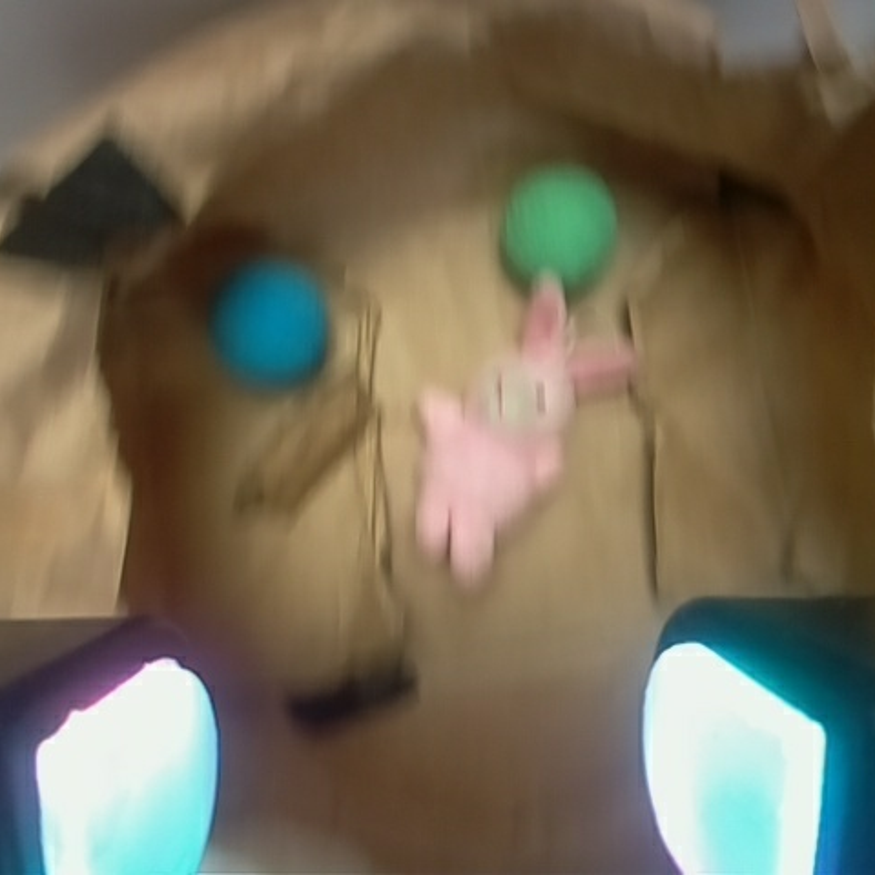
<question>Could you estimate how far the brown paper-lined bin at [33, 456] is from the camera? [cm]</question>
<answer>12.3</answer>
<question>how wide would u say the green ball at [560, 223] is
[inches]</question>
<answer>1.5</answer>
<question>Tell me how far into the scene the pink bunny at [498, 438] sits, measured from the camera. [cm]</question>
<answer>19.8</answer>
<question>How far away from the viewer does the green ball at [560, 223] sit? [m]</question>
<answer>0.195</answer>
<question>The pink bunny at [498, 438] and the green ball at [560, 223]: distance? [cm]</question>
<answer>7.3</answer>
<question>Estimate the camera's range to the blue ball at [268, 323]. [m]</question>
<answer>0.188</answer>
